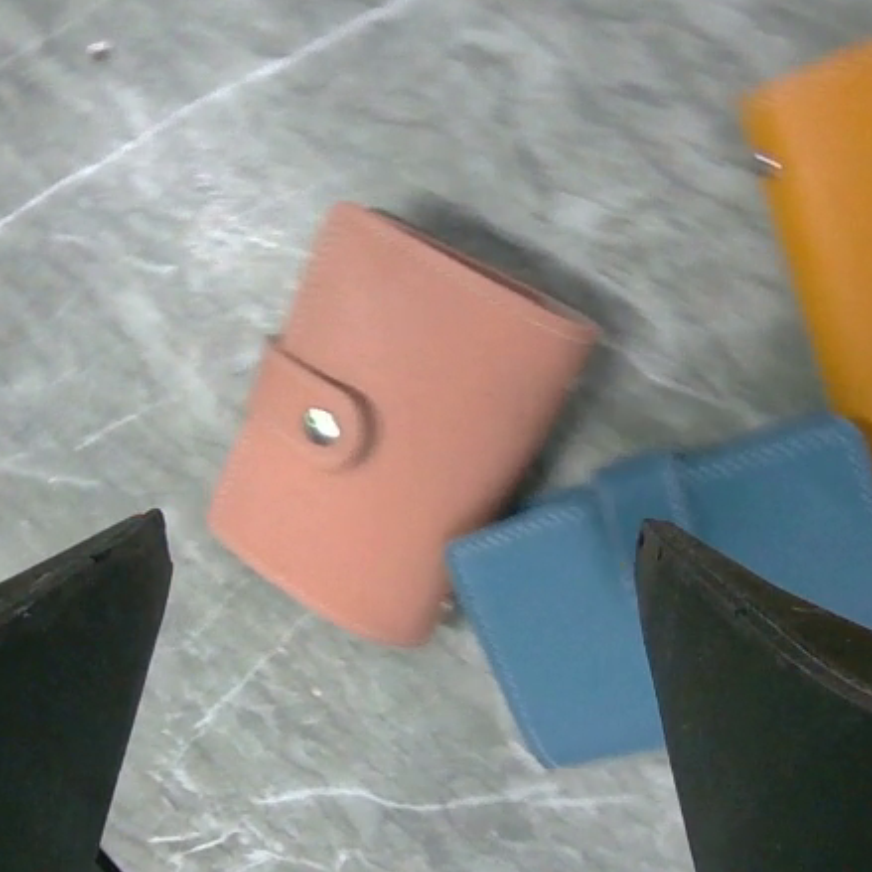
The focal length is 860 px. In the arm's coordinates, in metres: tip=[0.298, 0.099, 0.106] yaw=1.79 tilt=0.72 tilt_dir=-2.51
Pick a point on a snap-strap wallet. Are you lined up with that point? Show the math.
Snap-strap wallet: at (773, 495)
Spot straight below the gripper: (505, 443)
Offset right in the image ≈ 0.064 m
Offset up in the image ≈ -0.007 m
Image right, in the arm's axes = (cos(yaw), sin(yaw)) = (cos(1.79), sin(1.79)) = (-0.217, 0.976)
Image up, in the arm's axes = (-sin(yaw), cos(yaw)) = (-0.976, -0.217)
Move = offset right * image right + offset up * image up = 0.064 * (-0.217, 0.976) + (-0.007) * (-0.976, -0.217) = (-0.007, 0.064) m
Goal = tip + move = (0.298, 0.099) + (-0.007, 0.064) = (0.291, 0.163) m
Length of the move = sqrt((-0.007)^2 + 0.064^2) = 0.064 m
Lined up (within 0.02 m)? 0.064 >= 0.02, so no
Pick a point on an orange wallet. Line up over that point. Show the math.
Orange wallet: at (422, 364)
Spot straight below the gripper: (505, 443)
Offset right in the image ≈ -0.020 m
Offset up in the image ≈ 0.020 m
Image right, in the arm's axes = (cos(yaw), sin(yaw)) = (cos(1.79), sin(1.79)) = (-0.217, 0.976)
Image up, in the arm's axes = (-sin(yaw), cos(yaw)) = (-0.976, -0.217)
Move = offset right * image right + offset up * image up = -0.020 * (-0.217, 0.976) + 0.020 * (-0.976, -0.217) = (-0.015, -0.024) m
Goal = tip + move = (0.298, 0.099) + (-0.015, -0.024) = (0.283, 0.075) m
Length of the move = sqrt((-0.015)^2 + (-0.024)^2) = 0.028 m
Lined up to begin with (within 0.02 m)? 0.028 >= 0.02, so no
